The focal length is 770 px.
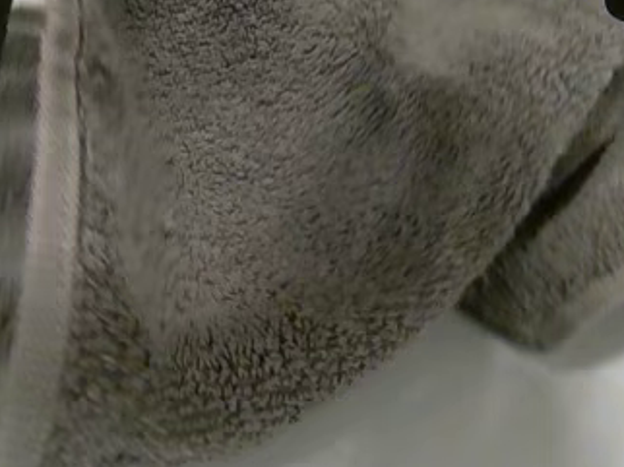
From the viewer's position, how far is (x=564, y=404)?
19.7 centimetres

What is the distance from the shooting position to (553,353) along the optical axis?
209mm

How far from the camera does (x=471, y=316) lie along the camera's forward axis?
0.727 ft

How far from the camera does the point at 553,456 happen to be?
0.603 feet

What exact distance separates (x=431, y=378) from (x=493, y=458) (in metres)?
0.026

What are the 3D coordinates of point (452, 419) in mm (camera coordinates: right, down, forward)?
(34, 45, 188)

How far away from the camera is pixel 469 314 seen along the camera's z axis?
22.2cm

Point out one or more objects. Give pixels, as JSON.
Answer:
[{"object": "towel", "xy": [297, 165]}]

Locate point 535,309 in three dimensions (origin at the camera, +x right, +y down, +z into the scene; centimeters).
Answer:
(6.3, 2.1, 21.5)

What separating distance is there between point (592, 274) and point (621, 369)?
2.7 cm

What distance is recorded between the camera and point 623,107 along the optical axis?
0.847ft

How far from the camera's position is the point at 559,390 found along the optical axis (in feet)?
0.657

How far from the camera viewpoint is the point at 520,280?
0.218 metres

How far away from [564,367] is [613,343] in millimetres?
21

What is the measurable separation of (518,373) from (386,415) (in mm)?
41
